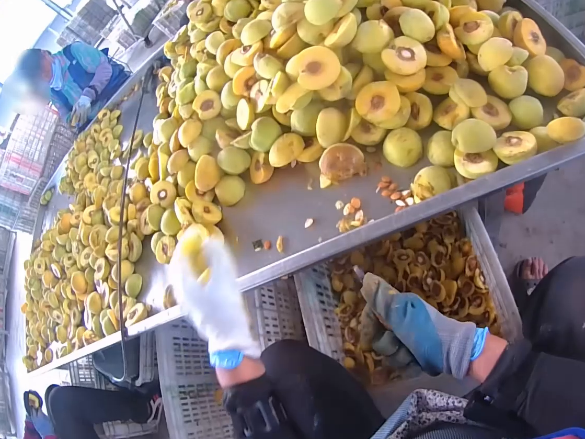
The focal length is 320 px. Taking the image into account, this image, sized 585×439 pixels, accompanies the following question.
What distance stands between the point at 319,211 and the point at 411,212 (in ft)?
0.549

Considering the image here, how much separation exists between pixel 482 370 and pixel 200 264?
339mm

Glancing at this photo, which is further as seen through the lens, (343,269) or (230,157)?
(343,269)

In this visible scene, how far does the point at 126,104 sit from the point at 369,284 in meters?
1.369

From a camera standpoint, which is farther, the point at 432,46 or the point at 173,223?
the point at 173,223

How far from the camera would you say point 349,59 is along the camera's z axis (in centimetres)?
47.3

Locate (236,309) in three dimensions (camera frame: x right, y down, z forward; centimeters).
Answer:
(-6.2, 9.5, 33.4)

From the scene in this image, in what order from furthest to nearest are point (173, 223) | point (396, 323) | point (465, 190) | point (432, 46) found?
point (173, 223) → point (432, 46) → point (465, 190) → point (396, 323)

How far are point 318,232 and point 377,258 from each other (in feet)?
0.878

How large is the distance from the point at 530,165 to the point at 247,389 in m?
0.416

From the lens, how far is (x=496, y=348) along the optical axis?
0.238m

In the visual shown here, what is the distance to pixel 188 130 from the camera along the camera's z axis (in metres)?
0.622

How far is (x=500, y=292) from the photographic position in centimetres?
42.1

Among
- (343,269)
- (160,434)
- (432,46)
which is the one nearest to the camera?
(432,46)

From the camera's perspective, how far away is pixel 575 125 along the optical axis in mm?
265

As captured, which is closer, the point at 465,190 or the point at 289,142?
the point at 465,190

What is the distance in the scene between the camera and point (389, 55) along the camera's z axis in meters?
0.399

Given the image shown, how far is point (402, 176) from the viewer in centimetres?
44.5

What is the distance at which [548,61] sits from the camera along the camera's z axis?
0.324m

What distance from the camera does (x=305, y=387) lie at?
0.325 m

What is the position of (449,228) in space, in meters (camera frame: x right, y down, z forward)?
(0.331, 0.015, 0.626)

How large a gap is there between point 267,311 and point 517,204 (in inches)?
25.33

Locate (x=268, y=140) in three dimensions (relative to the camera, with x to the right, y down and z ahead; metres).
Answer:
(-0.043, -0.133, 0.538)
